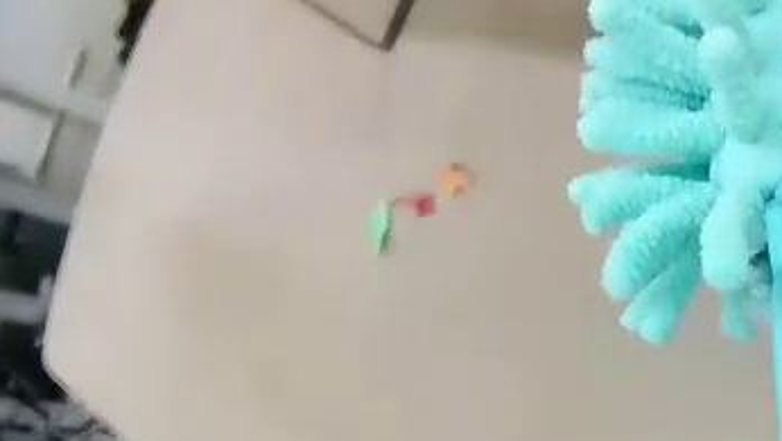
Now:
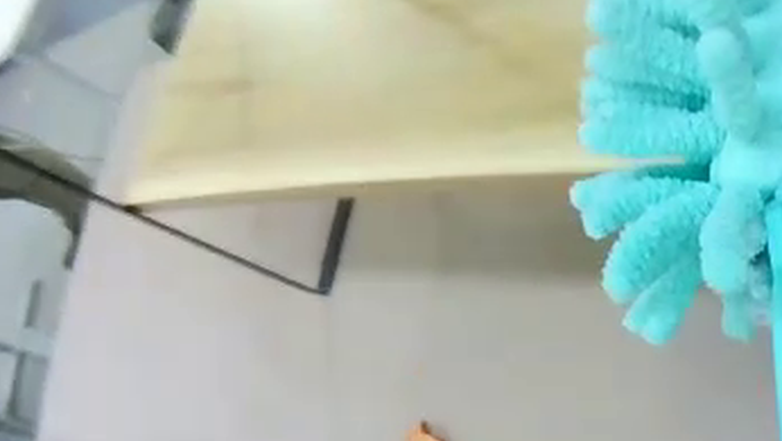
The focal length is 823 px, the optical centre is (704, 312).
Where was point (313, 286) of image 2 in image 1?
[378, 41]
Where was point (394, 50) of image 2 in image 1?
out of view
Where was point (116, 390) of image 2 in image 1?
[176, 124]
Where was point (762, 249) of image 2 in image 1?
moved
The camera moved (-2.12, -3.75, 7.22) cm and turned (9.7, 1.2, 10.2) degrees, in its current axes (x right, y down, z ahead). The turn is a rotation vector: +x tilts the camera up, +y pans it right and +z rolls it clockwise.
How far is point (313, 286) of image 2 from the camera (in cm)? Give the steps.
Same point in image 1: (378, 41)
Lens distortion: too large to triangulate
Depth ≈ 47.6 cm
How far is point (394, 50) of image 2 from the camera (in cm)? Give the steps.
Same point in image 1: out of view, so can't triangulate
Depth ≈ 28.2 cm
